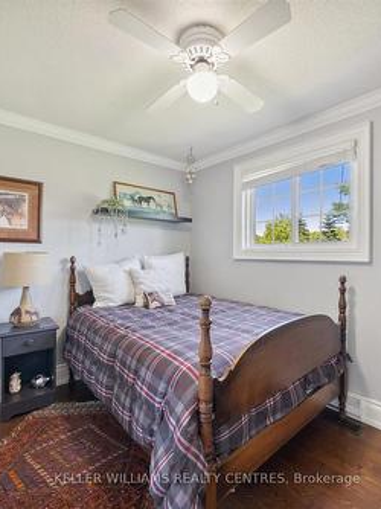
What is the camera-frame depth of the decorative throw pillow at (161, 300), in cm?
286.1
